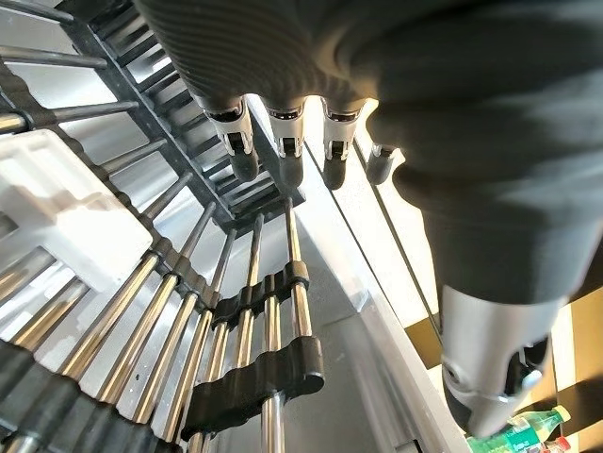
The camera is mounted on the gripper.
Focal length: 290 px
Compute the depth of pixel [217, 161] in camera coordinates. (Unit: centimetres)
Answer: 25.0 cm
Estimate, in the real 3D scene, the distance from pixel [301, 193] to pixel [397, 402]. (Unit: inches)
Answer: 8.3 in
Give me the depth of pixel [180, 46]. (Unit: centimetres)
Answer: 7.1 cm
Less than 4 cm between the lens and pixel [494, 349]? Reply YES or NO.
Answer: NO
